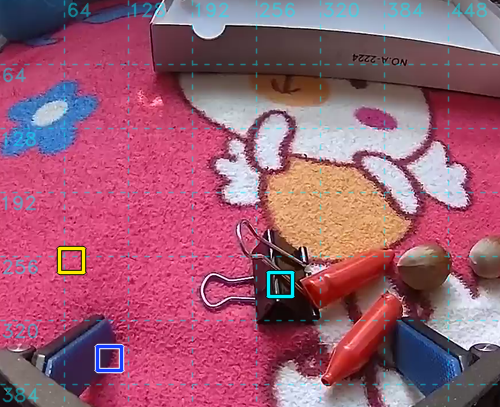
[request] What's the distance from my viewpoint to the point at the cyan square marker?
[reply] 14.4 cm
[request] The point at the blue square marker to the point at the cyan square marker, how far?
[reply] 6.5 cm
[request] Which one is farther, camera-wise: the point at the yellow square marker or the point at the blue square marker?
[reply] the point at the yellow square marker
